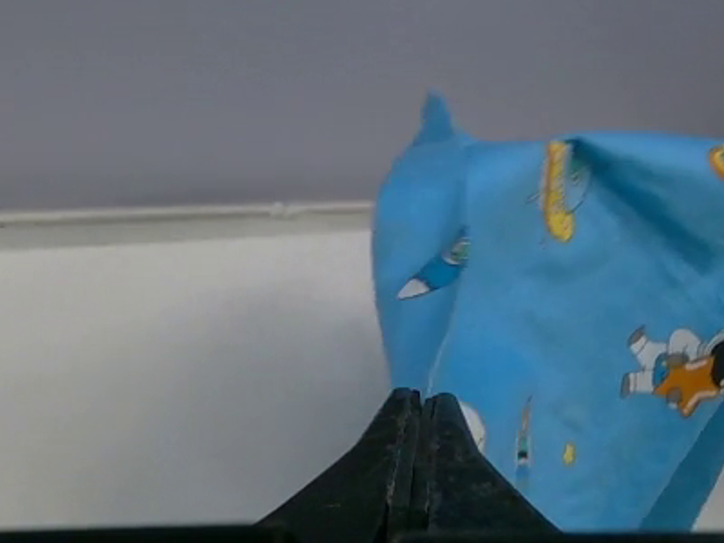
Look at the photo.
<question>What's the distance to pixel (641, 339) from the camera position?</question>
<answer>306 millimetres</answer>
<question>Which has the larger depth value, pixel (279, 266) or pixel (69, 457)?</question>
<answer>pixel (279, 266)</answer>
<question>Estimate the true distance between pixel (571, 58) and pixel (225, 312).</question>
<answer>341 millimetres</answer>
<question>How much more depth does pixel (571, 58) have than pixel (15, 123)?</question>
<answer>84 millimetres</answer>
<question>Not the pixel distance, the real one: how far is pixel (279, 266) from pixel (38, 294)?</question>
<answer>173 millimetres</answer>
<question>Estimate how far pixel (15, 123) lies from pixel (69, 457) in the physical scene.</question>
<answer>214 millimetres</answer>
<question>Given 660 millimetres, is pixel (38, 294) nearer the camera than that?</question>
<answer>yep</answer>
